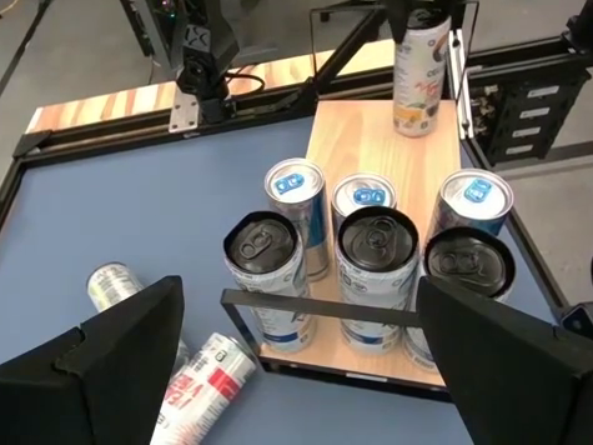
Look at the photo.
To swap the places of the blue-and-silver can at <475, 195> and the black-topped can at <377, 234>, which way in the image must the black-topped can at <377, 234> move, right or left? right
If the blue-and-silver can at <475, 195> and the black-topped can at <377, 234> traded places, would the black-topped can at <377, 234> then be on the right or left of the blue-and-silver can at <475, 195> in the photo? right
